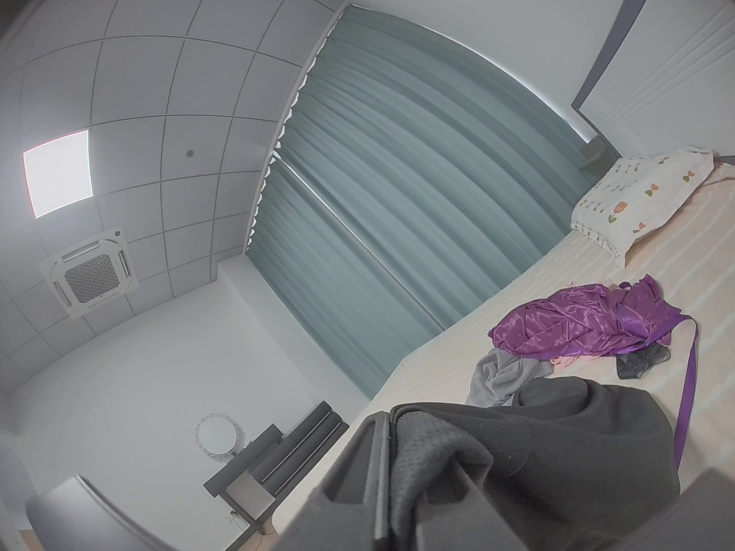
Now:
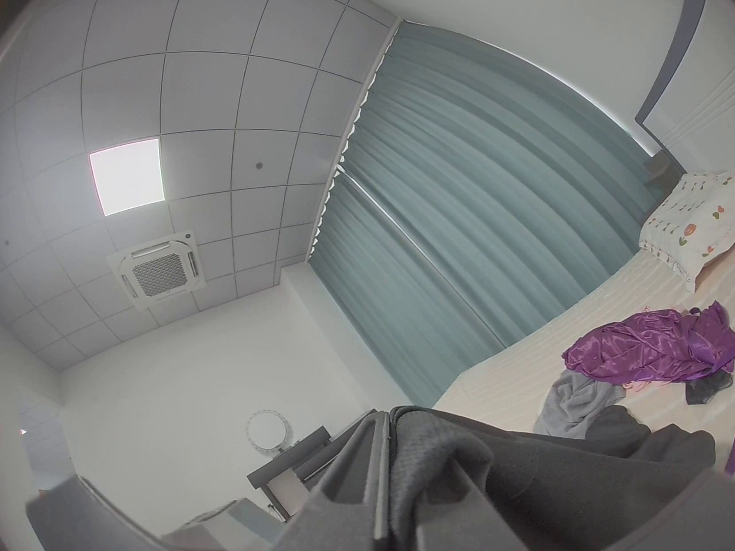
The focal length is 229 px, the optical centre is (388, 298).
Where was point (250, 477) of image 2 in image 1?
[207, 485]
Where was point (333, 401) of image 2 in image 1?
[281, 398]
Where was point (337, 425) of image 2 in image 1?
[288, 421]
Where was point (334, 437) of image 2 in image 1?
[286, 434]
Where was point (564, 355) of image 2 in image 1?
[490, 333]
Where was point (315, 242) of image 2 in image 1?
[252, 233]
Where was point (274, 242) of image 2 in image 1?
[208, 235]
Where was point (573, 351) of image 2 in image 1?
[497, 329]
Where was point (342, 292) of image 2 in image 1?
[282, 284]
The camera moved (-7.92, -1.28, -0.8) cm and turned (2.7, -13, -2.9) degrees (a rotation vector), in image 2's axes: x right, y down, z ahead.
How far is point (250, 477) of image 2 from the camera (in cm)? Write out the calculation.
Same point in image 1: (207, 485)
Lens distortion: too large to triangulate
Depth ~ 169.1 cm
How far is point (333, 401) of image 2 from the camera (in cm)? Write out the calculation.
Same point in image 1: (281, 398)
Lens distortion: too large to triangulate
Depth ~ 279.6 cm
